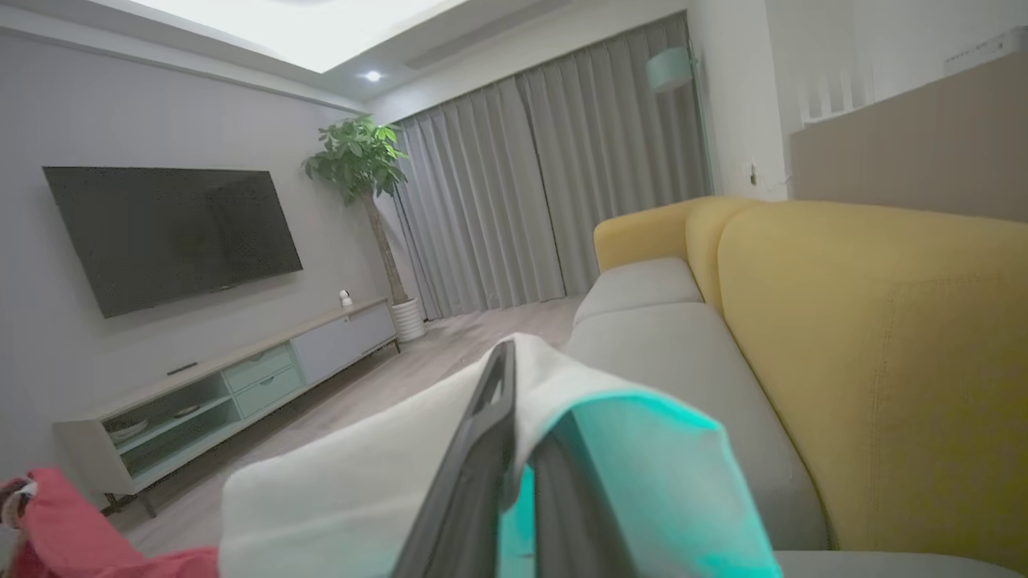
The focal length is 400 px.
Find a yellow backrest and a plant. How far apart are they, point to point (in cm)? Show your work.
Yellow backrest: pixel (876, 291), depth ≈ 46.7 cm
Plant: pixel (355, 163), depth ≈ 327.8 cm
Difference in the image plane ≈ 217.5 cm
Depth difference = 327.8 − 46.7 = 281.1 cm
Straight-line distance = √(difference in the image plane² + depth difference²) = √(217.5² + 281.1²) = 355.4 cm
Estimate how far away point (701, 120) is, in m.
3.129
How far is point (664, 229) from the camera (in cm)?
266.9
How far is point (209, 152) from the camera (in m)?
2.474
